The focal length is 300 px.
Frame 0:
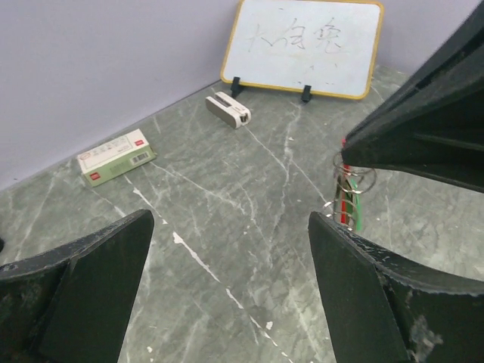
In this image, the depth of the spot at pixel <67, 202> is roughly 18.2in.
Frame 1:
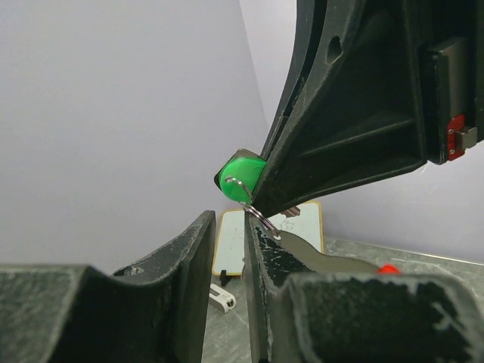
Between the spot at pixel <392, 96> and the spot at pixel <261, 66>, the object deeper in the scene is the spot at pixel <261, 66>.
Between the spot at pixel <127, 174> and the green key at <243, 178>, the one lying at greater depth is the spot at pixel <127, 174>.
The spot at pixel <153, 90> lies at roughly 28.9in from the camera.
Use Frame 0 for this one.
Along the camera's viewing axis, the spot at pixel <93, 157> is 18.7in out.
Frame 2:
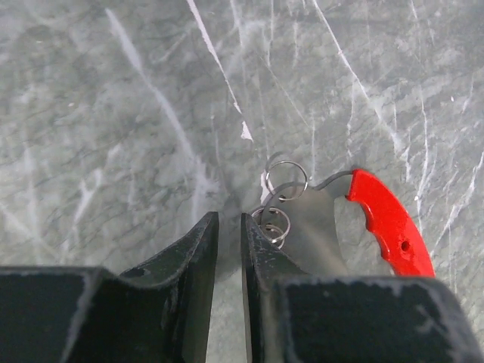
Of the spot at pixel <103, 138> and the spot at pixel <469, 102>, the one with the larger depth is the spot at pixel <469, 102>.
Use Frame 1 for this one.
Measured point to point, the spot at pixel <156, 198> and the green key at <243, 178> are 25.9in apart.
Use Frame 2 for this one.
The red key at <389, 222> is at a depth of 7.3in.
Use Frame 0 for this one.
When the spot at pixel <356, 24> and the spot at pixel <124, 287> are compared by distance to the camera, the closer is the spot at pixel <124, 287>.
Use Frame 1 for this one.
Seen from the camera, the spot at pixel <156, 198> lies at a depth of 29.8in.
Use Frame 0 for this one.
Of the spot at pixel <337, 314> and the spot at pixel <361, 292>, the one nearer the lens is the spot at pixel <361, 292>.
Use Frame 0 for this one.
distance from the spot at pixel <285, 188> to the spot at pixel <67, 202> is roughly 13.3in
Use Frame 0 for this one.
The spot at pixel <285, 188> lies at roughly 17.6in from the camera.
